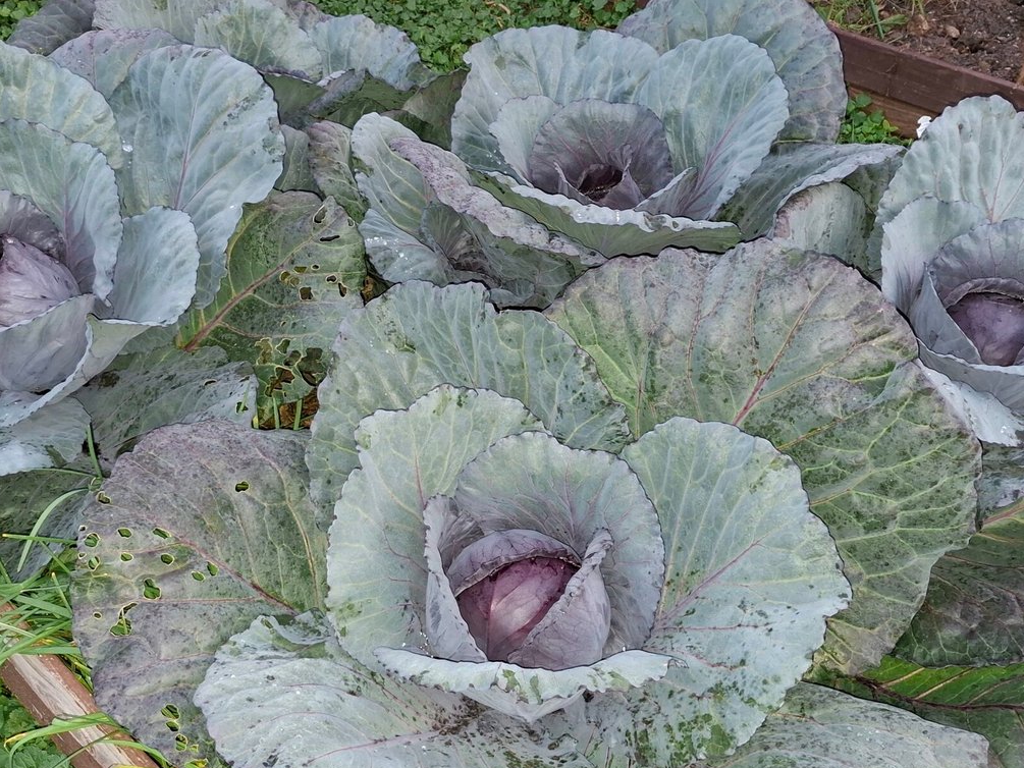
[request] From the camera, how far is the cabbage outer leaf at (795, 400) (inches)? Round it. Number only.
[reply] 37
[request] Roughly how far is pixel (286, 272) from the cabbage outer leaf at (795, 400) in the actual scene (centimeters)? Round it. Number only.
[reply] 47
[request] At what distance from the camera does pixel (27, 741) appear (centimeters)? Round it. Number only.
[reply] 122
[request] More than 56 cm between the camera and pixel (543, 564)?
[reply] Yes.
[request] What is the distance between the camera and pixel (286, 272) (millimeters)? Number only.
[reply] 1149
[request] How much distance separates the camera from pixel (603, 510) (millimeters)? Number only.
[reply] 864
